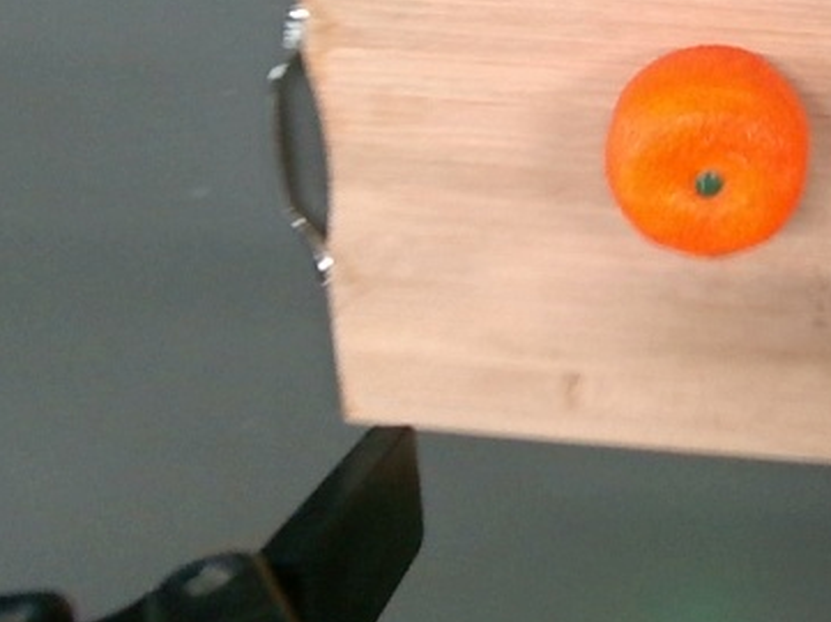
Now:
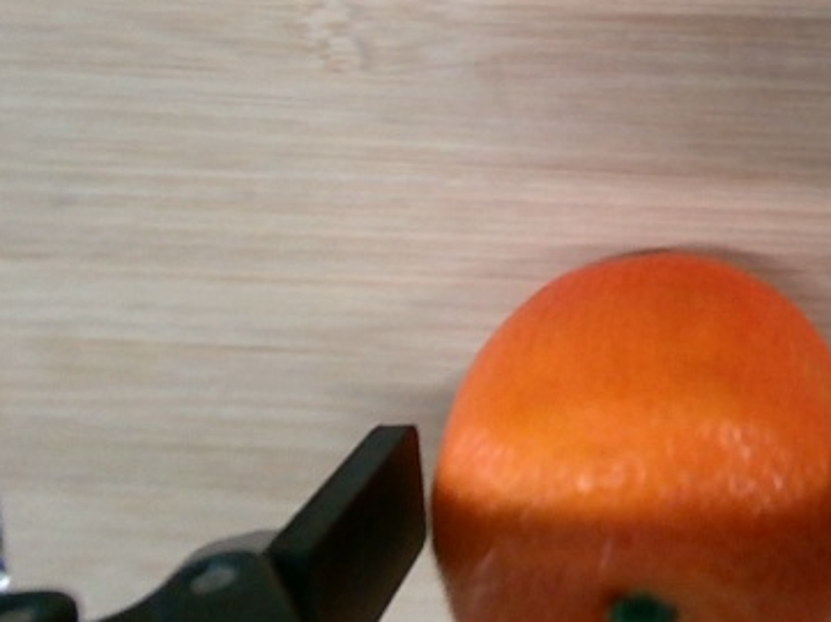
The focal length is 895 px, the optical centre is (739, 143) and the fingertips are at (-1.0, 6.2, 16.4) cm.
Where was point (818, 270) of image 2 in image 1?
[793, 64]
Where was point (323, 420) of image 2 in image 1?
[522, 147]
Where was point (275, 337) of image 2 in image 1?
[502, 97]
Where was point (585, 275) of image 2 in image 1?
[674, 53]
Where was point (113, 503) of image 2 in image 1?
[397, 196]
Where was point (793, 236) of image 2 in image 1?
[781, 45]
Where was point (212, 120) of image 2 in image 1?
out of view
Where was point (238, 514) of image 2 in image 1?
[466, 205]
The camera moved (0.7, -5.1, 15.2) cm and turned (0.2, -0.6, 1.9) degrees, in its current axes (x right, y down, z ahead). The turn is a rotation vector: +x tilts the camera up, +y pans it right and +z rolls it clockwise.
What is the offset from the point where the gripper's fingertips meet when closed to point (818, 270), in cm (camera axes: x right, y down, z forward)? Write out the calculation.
Same point in image 1: (793, 64)
Lens distortion: small
Corrected for the turn = (793, 64) rotated by (-0.2, 0.6, -1.9) degrees = (800, 65)
Disparity in y = 65 - 270 = -205 px
Pixels from centre = 65 - 143 = -78 px
Depth = (focal length * move down - pixels from centre * move ahead) / disparity = (895 * (-5.1) - (-78) * 15.2) / (-205) = (-4564.5 - (-1185.6)) / (-205) = -3378.9 / (-205) = 16.5 cm
Right of the camera = (x - centre x) * depth / focal length = (818 - 739) * 16.5 / 895 = 1.5 cm
Down from the camera = (y - centre y) * depth / focal length = (270 - 143) * 16.5 / 895 = 2.3 cm
From the fingertips = (right, down, depth) - fingertips = (1.5, 2.3, 16.5) - (-1.0, 6.2, 16.4) = (2.5, -3.9, 0.1) cm
Between the fingers? no
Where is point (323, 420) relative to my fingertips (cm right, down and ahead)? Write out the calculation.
Same point in image 1: (522, 147)
Lens distortion: small
Corrected for the turn = (522, 147) rotated by (-0.2, 0.6, -1.9) degrees = (532, 157)
Disparity in y = 157 - 420 = -263 px
Pixels from centre = 157 - 143 = 14 px
Depth = (focal length * move down - pixels from centre * move ahead) / disparity = (895 * (-5.1) - 14 * 15.2) / (-263) = (-4564.5 - 212.8) / (-263) = -4777.3 / (-263) = 18.2 cm
Right of the camera = (x - centre x) * depth / focal length = (323 - 739) * 18.2 / 895 = -8.5 cm
Down from the camera = (y - centre y) * depth / focal length = (420 - 143) * 18.2 / 895 = 5.6 cm
From the fingertips = (right, down, depth) - fingertips = (-8.5, 5.6, 18.2) - (-1.0, 6.2, 16.4) = (-7.5, -0.6, 1.8) cm
Between the fingers? no
